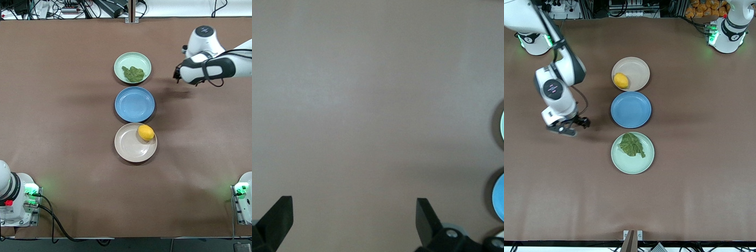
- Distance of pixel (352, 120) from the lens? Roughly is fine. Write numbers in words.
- sixty-four centimetres
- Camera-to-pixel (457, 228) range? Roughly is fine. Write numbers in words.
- sixty-six centimetres
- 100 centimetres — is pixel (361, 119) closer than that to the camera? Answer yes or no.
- yes
